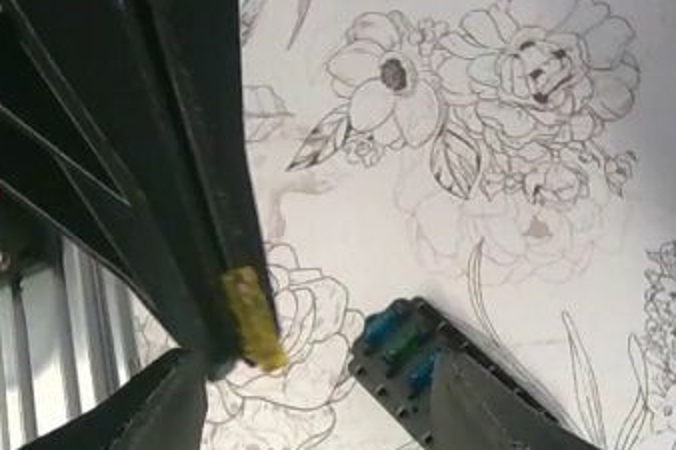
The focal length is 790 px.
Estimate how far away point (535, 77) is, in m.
0.428
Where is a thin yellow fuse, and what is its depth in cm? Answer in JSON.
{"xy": [263, 347], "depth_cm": 14.7}
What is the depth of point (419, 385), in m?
0.353
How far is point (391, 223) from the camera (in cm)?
42.3
